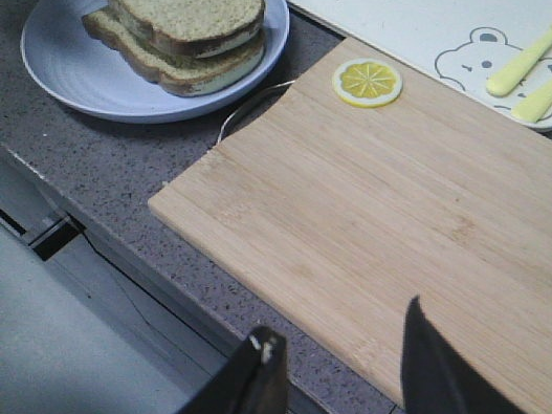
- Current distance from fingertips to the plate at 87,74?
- 425 mm.
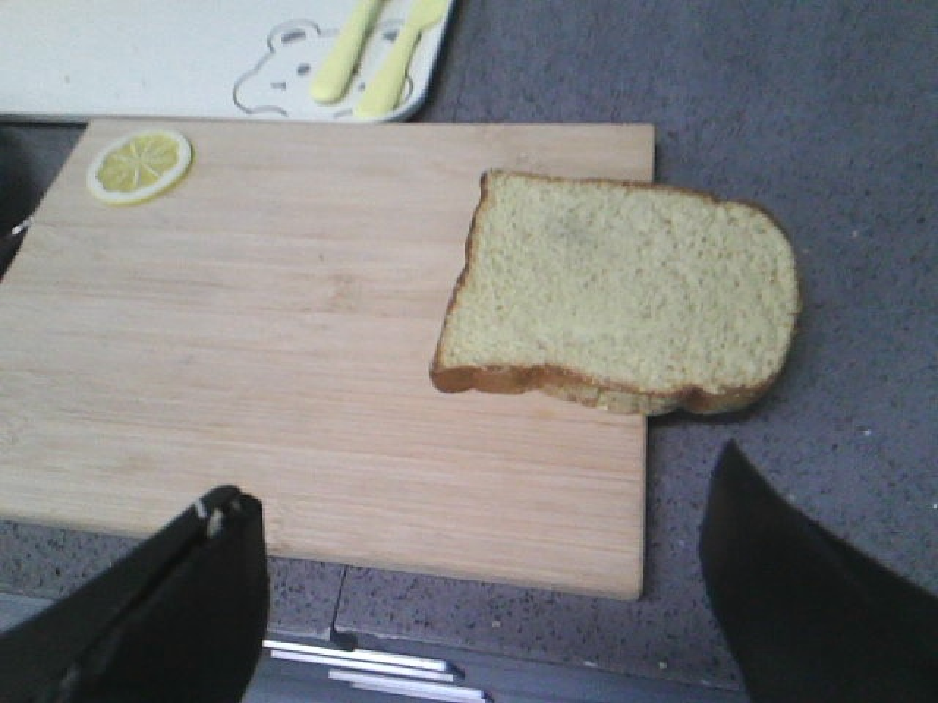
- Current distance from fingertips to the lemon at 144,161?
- 360 mm.
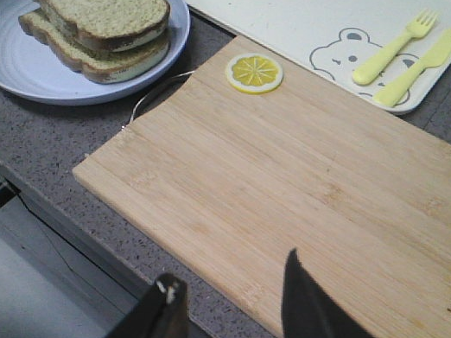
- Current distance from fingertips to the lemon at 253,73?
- 346 mm.
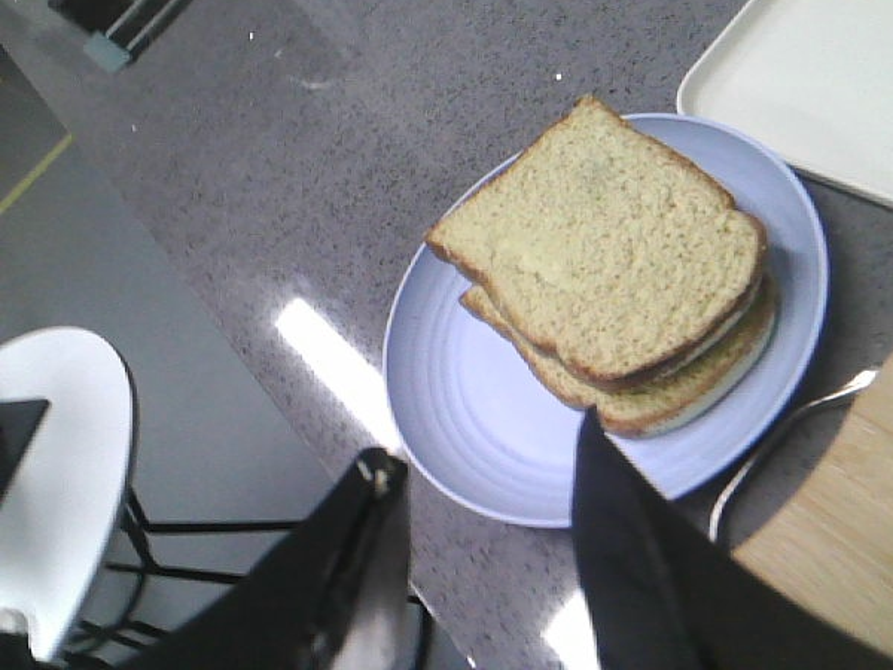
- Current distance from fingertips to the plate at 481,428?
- 261 mm.
